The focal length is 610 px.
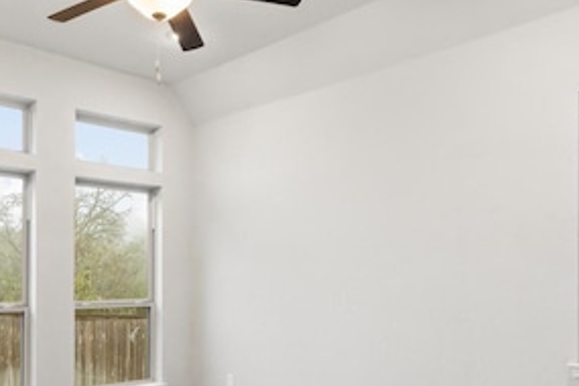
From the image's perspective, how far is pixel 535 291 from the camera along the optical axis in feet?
12.3

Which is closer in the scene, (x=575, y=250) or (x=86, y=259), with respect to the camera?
(x=575, y=250)

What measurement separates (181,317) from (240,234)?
0.99 m

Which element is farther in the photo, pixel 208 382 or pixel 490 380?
pixel 208 382

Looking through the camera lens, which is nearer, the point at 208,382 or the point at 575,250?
the point at 575,250

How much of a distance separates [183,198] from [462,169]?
2593mm

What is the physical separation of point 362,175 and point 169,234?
191 centimetres

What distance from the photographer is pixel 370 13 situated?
170 inches

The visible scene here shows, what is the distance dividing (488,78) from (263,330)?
8.19 feet

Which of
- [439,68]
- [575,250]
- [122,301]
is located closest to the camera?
[575,250]

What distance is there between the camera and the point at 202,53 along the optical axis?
4948 mm

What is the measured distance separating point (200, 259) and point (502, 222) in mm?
2744

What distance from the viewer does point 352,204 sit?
15.3 feet

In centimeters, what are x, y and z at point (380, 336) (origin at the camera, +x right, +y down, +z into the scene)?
(63, 103, 434)

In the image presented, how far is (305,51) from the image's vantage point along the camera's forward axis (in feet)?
15.6

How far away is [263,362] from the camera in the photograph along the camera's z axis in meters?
5.00

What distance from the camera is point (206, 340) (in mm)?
5464

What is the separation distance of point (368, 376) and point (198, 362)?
1.85m

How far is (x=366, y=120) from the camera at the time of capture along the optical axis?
4.67 meters

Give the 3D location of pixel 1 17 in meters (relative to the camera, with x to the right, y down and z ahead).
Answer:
(-1.98, -1.19, 4.13)

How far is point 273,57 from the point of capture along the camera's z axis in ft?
16.1

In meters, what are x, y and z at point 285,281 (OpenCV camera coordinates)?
(-0.05, 0.73, 4.96)

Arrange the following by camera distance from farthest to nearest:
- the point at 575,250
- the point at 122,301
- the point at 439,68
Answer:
the point at 122,301
the point at 439,68
the point at 575,250
